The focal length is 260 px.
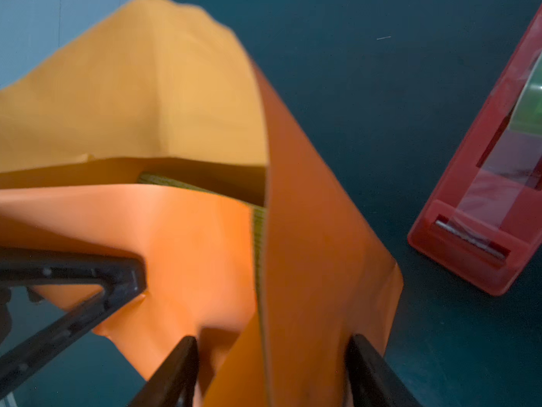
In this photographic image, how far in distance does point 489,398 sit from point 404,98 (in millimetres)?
213

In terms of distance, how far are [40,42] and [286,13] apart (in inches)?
17.72

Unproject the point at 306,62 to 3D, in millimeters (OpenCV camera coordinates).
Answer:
(41, -154, 303)

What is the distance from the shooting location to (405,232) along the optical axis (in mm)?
201

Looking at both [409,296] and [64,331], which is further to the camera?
[409,296]

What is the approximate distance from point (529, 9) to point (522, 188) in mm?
176

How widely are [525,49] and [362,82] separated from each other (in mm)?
133

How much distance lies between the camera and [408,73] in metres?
0.239

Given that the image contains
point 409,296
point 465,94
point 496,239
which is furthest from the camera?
point 465,94

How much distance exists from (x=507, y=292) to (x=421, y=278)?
47 mm

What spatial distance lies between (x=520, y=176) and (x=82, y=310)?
8.55 inches

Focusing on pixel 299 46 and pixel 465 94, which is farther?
pixel 299 46

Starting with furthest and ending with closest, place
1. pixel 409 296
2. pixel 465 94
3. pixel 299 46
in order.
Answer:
pixel 299 46
pixel 465 94
pixel 409 296

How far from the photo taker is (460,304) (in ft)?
0.566

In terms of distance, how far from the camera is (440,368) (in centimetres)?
16.8

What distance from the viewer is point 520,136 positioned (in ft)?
0.446

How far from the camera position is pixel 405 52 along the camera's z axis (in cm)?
24.7

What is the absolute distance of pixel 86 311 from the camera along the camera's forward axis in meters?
0.109

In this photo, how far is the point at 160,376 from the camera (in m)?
0.069

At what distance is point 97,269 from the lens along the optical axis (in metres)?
0.110

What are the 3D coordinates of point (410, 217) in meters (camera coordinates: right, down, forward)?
(0.109, 0.010, 0.202)

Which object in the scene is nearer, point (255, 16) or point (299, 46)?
point (299, 46)

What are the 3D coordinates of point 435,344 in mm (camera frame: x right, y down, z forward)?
(110, 88, 172)
